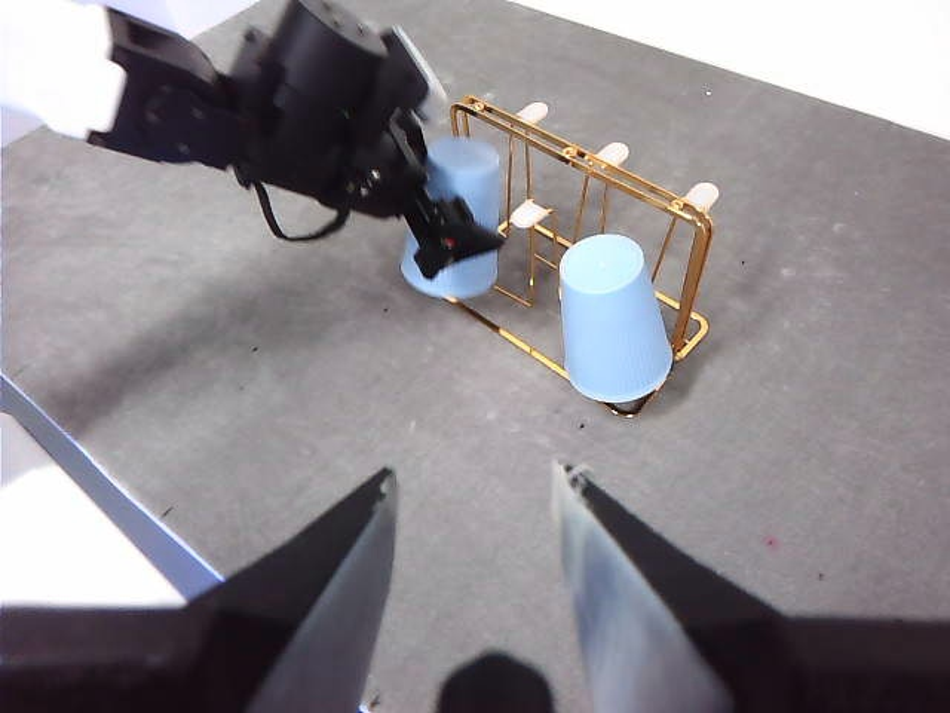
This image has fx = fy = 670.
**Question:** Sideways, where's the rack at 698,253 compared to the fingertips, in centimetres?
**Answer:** right: 14.4 centimeters

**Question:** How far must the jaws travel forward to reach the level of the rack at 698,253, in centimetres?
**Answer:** around 33.3 centimeters

